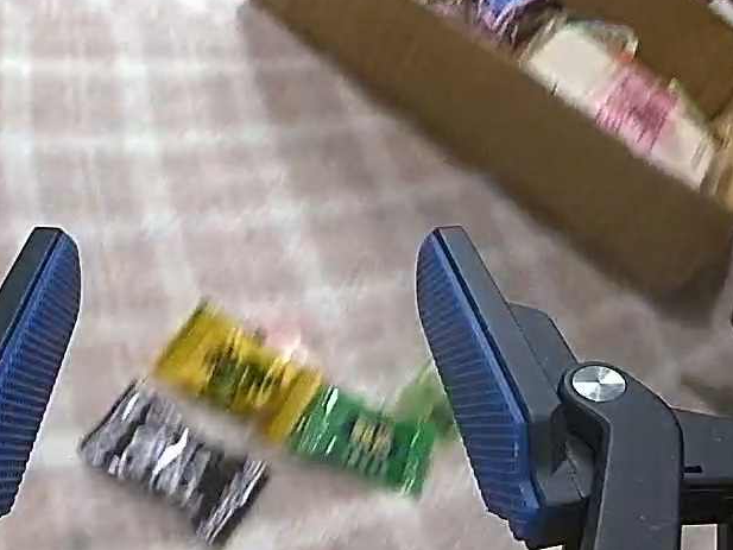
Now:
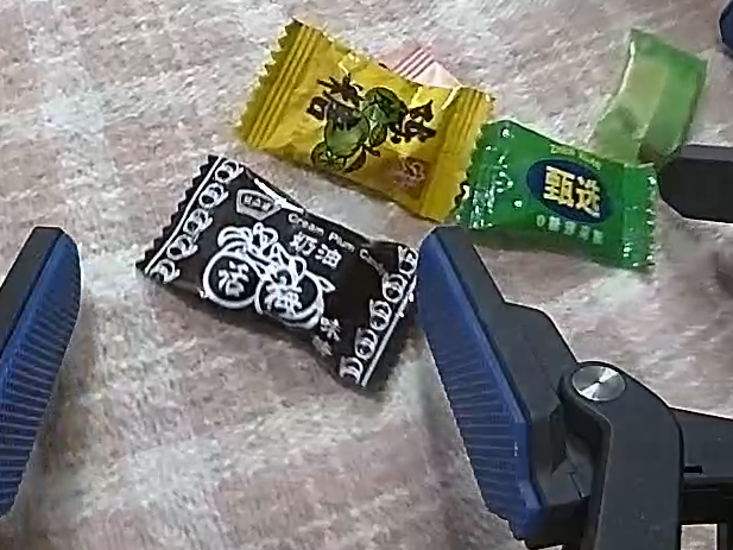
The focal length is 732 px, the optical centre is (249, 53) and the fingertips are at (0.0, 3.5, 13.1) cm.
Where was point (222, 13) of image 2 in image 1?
[154, 277]
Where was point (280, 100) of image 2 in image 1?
[186, 349]
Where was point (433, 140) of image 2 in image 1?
[280, 396]
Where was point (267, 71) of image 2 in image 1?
[180, 329]
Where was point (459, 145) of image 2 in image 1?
[297, 400]
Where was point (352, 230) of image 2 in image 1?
[219, 444]
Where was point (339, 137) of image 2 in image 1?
[220, 380]
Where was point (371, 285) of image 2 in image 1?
[224, 482]
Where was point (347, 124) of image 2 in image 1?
[227, 373]
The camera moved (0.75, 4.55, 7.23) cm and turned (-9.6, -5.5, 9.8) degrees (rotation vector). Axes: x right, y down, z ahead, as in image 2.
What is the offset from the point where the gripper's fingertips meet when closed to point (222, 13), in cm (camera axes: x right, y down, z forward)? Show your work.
Same point in image 1: (154, 277)
Lens distortion: too large to triangulate
Estimated depth ≈ 17.2 cm
Right of the camera = (x − centre x) × depth / focal length = (222 − 249) × 17.2 / 732 = -0.6 cm
Down from the camera = (y − centre y) × depth / focal length = (13 − 53) × 17.2 / 732 = -0.9 cm
Offset = (right, down, depth) − fingertips = (-0.6, -0.9, 17.2) − (0.0, 3.5, 13.1) = (-0.6, -4.4, 4.1) cm
If I closed now, would that point be between the fingertips? no
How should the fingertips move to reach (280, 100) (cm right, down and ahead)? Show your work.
Same point in image 1: (186, 349)
Lens distortion: too large to triangulate
Estimated depth ≈ 14.8 cm
Right of the camera = (x − centre x) × depth / focal length = (280 − 249) × 14.8 / 732 = 0.6 cm
Down from the camera = (y − centre y) × depth / focal length = (100 − 53) × 14.8 / 732 = 1.0 cm
Offset = (right, down, depth) − fingertips = (0.6, 1.0, 14.8) − (0.0, 3.5, 13.1) = (0.6, -2.5, 1.7) cm
If I closed now, would that point be between the fingertips? no
